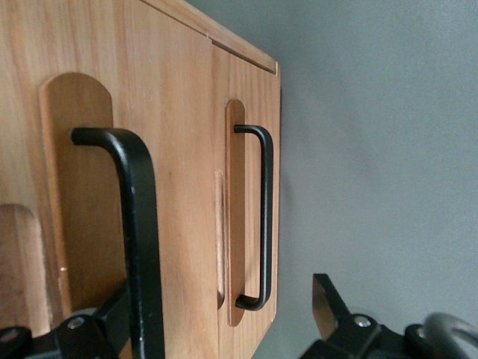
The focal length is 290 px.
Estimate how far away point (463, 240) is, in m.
0.30
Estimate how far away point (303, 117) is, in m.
0.35
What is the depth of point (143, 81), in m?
0.15
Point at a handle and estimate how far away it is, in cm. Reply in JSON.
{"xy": [127, 149], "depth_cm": 10.1}
